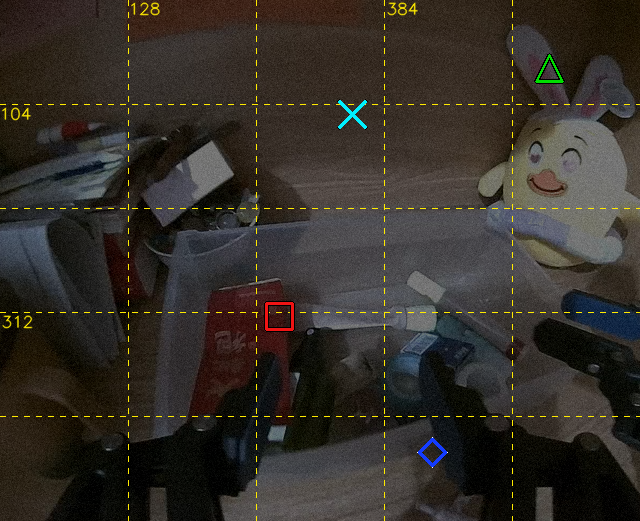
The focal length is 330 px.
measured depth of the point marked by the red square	21 centimetres
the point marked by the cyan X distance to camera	30 centimetres
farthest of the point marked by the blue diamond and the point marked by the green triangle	the point marked by the green triangle
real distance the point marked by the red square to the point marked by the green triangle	37 centimetres
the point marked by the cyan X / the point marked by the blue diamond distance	30 centimetres
